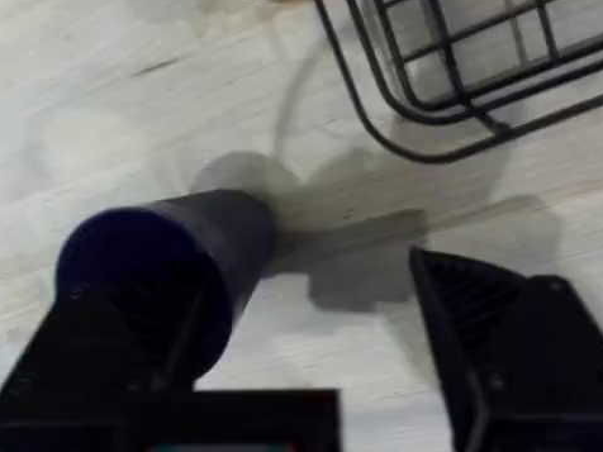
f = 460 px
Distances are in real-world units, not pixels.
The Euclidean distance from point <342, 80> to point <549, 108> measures 4.2 inches.
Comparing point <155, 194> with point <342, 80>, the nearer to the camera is point <342, 80>.
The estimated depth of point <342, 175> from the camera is 10.2 inches.
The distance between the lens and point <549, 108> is 9.0 inches.
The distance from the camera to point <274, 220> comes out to 10.8 inches.
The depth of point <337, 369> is 11.4 inches.
